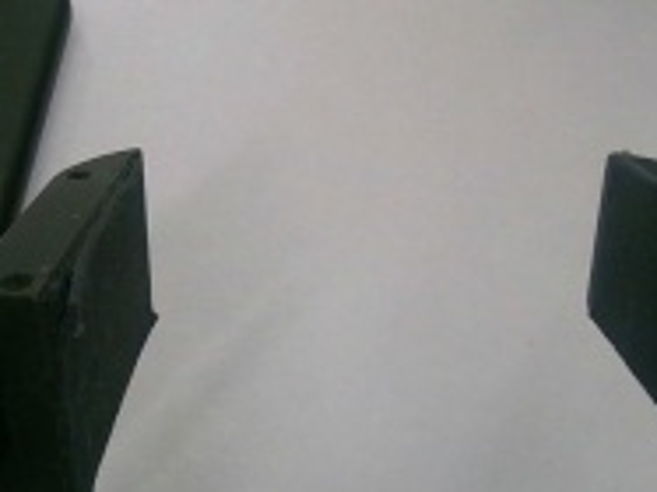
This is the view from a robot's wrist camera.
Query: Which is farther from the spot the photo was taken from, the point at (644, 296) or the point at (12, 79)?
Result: point at (12, 79)
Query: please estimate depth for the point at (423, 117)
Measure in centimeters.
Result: 22.3
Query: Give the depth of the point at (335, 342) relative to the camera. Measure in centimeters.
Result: 18.0
